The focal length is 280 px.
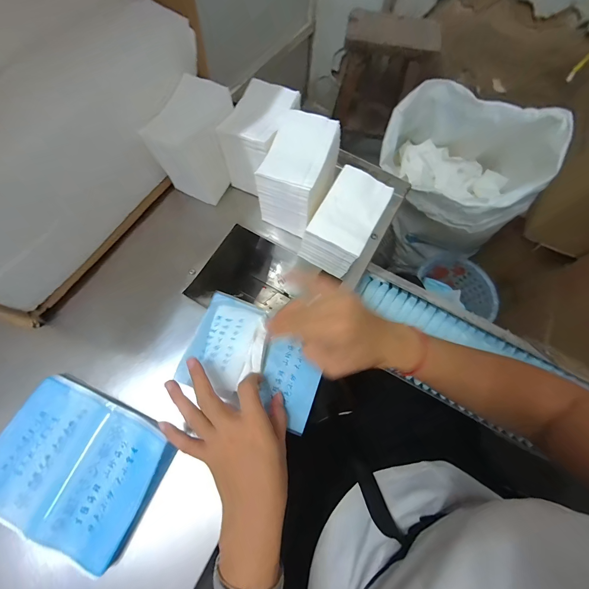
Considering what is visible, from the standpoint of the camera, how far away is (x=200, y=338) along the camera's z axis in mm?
338

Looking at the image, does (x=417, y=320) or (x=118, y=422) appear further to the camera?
(x=417, y=320)

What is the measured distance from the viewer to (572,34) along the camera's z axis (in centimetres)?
93.4

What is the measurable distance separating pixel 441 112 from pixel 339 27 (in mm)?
828

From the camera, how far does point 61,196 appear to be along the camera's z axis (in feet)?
1.137

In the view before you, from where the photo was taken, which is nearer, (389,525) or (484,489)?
(389,525)

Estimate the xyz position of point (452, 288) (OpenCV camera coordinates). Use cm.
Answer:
(57.2, -2.2, 102.2)

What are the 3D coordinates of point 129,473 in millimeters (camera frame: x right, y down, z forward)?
(-165, 180, 282)

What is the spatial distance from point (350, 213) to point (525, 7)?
1294 millimetres

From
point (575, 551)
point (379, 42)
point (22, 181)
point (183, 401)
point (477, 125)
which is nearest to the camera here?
point (575, 551)

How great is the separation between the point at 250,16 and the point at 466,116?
1.172 meters

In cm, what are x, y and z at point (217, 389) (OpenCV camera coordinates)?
(-8.7, 10.7, 31.8)

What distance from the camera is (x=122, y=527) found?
0.881 feet

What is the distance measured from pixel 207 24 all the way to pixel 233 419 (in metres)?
1.764

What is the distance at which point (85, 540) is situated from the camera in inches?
10.45

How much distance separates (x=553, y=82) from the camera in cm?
106.7

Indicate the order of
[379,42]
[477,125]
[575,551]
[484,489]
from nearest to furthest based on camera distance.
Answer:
[575,551] < [484,489] < [477,125] < [379,42]

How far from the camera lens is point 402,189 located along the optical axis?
42.5 cm

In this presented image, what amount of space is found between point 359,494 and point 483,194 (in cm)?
84.3

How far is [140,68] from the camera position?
0.357 m

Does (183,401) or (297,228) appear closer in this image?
(183,401)

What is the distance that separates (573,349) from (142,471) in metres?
0.852

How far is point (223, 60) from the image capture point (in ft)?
4.655
